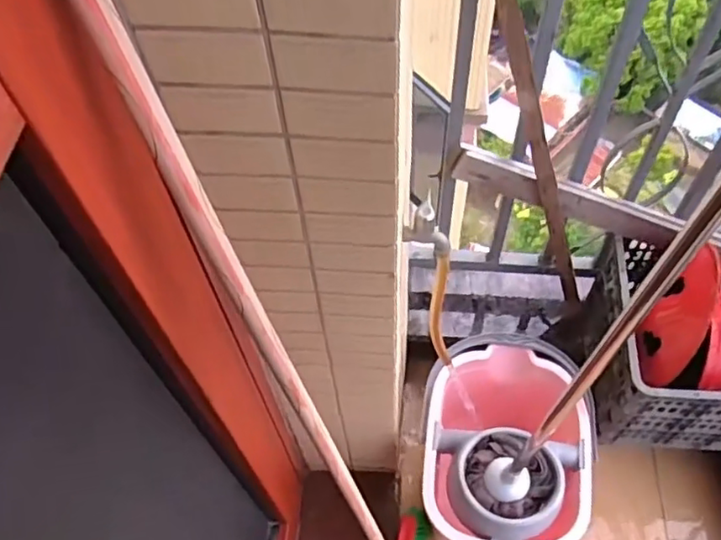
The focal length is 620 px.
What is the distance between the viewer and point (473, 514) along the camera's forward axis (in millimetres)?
1041

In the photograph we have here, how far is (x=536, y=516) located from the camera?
1027mm

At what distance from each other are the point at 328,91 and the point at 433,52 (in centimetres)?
56.6

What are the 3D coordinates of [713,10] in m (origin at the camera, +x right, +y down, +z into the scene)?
(0.530, -0.385, 0.918)

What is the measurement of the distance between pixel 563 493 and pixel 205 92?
0.878 m

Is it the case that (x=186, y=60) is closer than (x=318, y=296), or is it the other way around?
(x=186, y=60)

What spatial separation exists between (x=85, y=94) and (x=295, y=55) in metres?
0.152

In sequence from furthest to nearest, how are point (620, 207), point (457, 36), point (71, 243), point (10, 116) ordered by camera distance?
point (620, 207), point (457, 36), point (71, 243), point (10, 116)

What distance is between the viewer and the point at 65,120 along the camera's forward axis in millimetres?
422

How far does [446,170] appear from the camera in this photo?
3.760 ft

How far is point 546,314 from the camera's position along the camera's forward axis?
1.488 meters

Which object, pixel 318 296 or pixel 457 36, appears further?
pixel 457 36

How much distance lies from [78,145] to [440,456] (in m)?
0.915

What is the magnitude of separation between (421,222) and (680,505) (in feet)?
3.423

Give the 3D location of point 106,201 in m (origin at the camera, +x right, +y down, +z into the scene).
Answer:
(-0.178, -0.046, 0.473)

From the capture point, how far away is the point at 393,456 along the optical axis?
1.273m

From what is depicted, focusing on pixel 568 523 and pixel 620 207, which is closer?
pixel 568 523

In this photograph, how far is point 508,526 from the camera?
3.288 feet

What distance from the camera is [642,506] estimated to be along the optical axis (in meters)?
1.330

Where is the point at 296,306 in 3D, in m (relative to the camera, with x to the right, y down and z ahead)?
(-0.079, 0.050, 0.809)

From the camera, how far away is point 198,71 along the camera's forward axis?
525 mm

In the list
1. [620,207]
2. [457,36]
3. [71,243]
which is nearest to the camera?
[71,243]

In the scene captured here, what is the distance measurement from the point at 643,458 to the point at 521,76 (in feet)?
3.103
